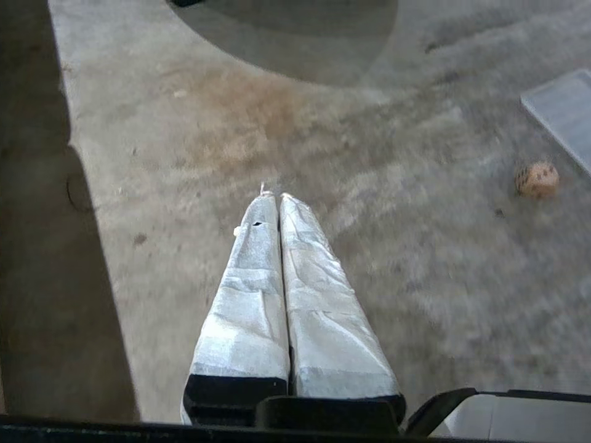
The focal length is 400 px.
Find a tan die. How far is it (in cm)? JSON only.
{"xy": [536, 178], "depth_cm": 72.8}
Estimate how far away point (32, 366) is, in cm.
66.0
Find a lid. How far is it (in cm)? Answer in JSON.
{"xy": [583, 126], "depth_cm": 82.6}
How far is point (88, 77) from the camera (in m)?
0.904
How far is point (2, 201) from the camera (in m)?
0.783
